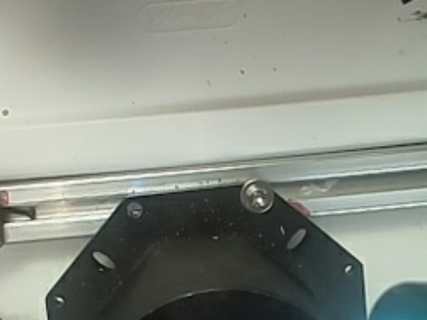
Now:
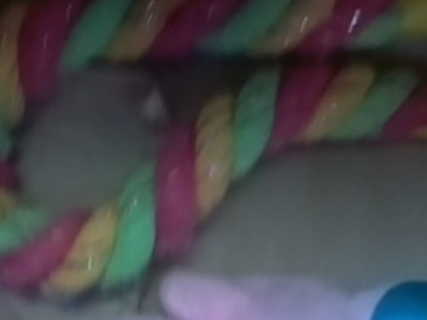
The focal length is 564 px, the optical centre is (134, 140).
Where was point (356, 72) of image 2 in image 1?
out of view
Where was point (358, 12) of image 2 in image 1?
out of view
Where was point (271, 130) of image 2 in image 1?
out of view
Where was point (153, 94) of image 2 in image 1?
out of view
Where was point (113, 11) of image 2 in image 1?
out of view
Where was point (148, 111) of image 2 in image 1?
out of view
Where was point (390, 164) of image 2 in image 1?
out of view
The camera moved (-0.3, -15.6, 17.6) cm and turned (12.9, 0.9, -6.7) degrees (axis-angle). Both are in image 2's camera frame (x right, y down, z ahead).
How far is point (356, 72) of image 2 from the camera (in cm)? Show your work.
Same point in image 1: out of view, so can't triangulate
Estimated depth ≈ 11.6 cm
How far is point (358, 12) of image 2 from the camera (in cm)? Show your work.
Same point in image 1: out of view, so can't triangulate
Estimated depth ≈ 11.1 cm
